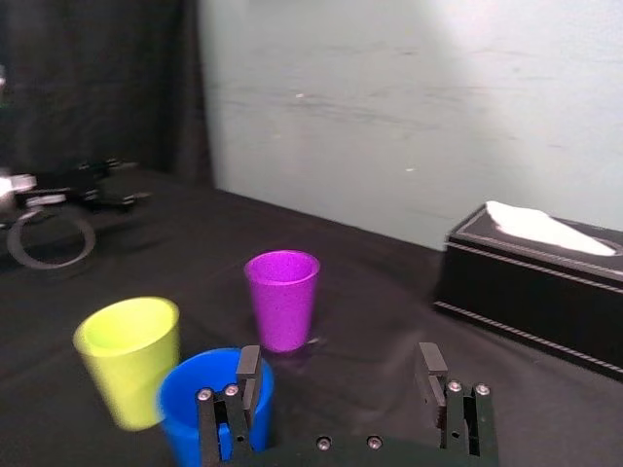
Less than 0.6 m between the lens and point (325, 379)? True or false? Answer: true
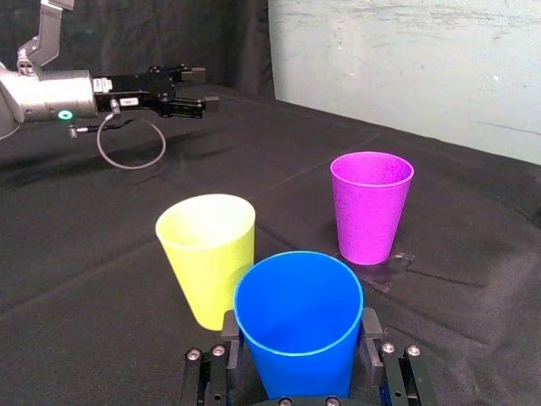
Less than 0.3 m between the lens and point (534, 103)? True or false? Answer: false
